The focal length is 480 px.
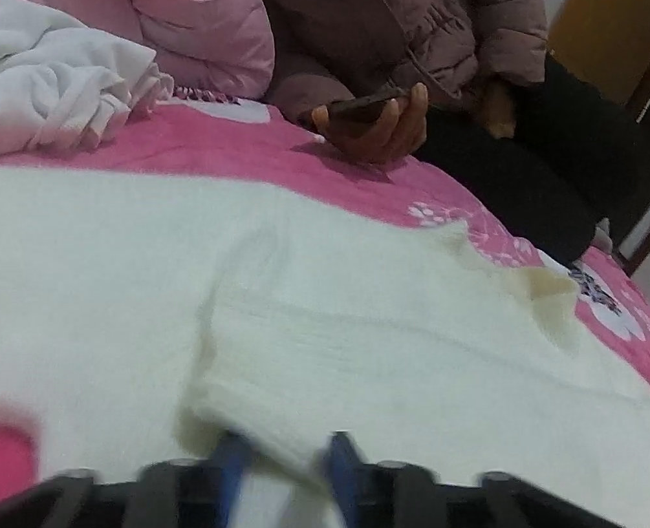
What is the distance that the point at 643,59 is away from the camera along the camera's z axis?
6.571 ft

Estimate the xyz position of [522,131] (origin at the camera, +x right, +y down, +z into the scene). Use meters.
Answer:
(0.291, -0.202, 0.655)

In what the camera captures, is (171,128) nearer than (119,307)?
No

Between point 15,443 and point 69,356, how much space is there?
0.04 metres

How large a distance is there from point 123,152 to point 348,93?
0.35m

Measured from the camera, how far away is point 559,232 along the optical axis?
0.61 m

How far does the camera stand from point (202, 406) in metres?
0.14

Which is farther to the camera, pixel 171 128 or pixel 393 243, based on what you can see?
pixel 171 128

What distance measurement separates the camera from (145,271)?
0.654 feet

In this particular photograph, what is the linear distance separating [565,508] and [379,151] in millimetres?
398

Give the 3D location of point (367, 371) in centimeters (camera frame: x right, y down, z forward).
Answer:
(1.8, 4.5, 20.0)

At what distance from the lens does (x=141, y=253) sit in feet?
0.68

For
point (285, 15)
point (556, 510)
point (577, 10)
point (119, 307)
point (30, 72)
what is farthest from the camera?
point (577, 10)

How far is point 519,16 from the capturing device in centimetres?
59.4

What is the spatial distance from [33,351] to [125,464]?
55 millimetres

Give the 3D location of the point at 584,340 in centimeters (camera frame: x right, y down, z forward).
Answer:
(21.6, 5.6, 35.6)

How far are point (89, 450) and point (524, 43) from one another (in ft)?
2.30

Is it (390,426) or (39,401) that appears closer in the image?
(39,401)

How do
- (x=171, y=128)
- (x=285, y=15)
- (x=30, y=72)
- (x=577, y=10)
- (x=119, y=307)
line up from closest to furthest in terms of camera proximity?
(x=119, y=307) → (x=30, y=72) → (x=171, y=128) → (x=285, y=15) → (x=577, y=10)

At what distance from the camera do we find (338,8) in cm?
53.3

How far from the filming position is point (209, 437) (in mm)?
141

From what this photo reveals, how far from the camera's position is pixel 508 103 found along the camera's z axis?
65.2 cm

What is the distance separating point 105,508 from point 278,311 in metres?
0.14
